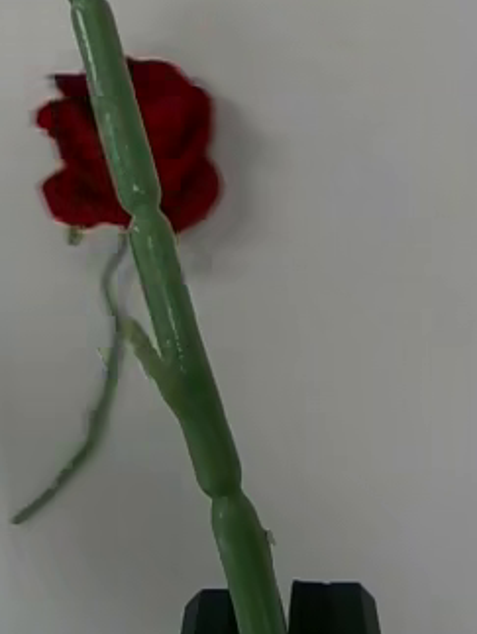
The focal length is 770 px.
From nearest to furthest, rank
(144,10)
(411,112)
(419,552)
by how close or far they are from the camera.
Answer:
(411,112) < (419,552) < (144,10)

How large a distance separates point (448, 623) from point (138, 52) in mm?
316

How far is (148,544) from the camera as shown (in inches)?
17.67

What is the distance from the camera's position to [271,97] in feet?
1.18

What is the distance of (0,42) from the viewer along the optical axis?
18.01 inches

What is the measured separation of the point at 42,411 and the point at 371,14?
0.30 meters

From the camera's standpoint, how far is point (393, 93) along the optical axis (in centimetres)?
32.7

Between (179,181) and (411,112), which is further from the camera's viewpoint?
(179,181)

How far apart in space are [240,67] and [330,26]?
51 millimetres

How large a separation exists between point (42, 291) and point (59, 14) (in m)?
0.16

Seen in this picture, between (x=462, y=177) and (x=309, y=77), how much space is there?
0.09 metres

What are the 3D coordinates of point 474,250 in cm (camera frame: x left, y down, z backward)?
(-9.9, -2.8, -31.9)

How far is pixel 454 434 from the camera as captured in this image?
33.8 centimetres

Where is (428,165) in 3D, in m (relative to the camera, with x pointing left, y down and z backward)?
(-0.082, -0.065, -0.324)

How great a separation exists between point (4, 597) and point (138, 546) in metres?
0.13

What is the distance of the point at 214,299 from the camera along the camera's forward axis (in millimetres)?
397

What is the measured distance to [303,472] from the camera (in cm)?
38.4

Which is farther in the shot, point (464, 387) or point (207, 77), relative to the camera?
point (207, 77)

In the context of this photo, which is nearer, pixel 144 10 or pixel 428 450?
pixel 428 450

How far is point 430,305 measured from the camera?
33.4 cm

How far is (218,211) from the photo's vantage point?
38.8 cm

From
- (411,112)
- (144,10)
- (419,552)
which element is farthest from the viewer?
(144,10)

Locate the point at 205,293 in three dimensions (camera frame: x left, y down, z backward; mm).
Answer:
(17, -13, -400)
